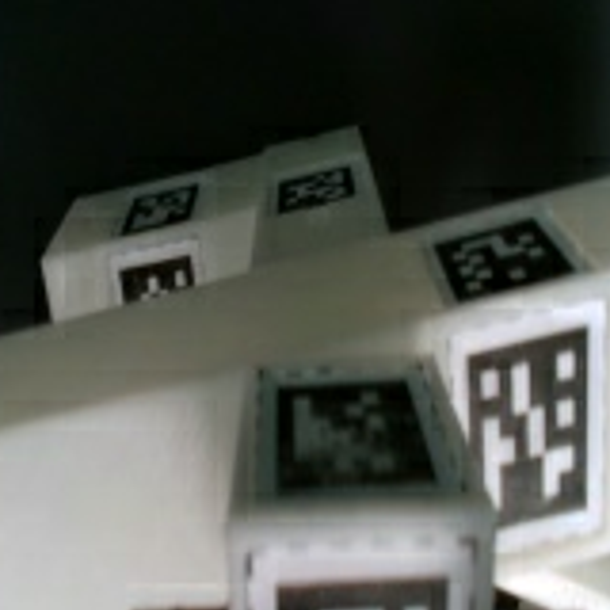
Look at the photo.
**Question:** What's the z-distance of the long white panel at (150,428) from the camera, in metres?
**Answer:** I'd say 0.100 metres.

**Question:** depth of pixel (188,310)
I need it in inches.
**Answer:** Somewhere near 4.7 inches.

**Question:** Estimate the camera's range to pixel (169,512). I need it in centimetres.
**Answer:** It's roughly 10.2 centimetres from the lens.

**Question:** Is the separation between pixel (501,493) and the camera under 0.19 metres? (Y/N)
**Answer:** Y

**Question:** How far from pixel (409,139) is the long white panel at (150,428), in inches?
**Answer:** Close to 4.6 inches.

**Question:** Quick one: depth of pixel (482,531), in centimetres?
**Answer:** It's about 6.7 centimetres away.

